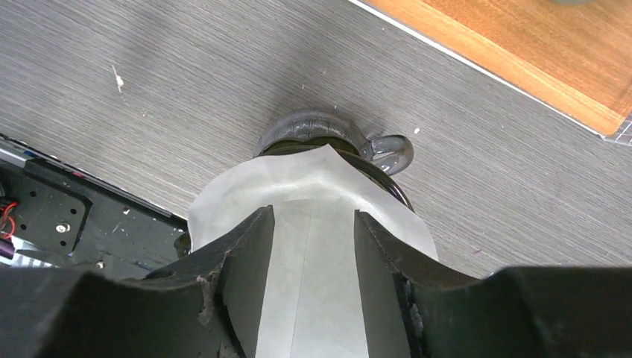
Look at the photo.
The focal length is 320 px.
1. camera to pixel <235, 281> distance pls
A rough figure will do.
Its depth is about 0.08 m.
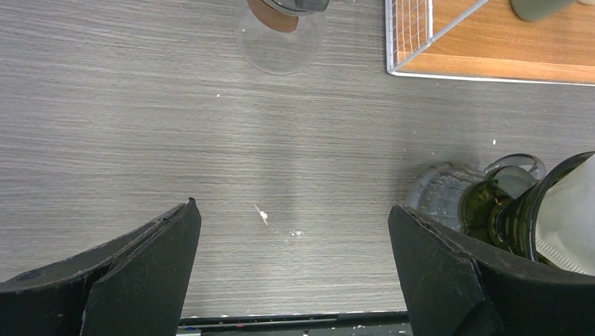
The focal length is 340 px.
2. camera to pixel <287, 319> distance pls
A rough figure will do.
Its depth is about 0.34 m.
